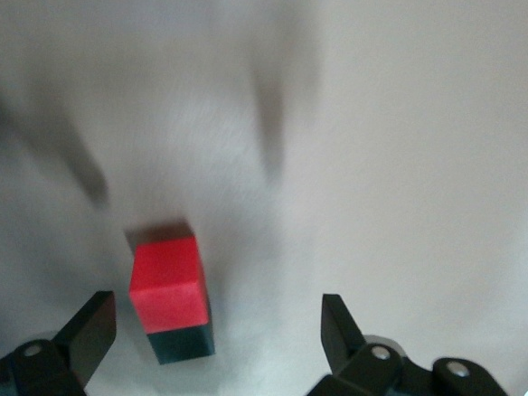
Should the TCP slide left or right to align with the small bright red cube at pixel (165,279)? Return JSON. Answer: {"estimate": "left"}
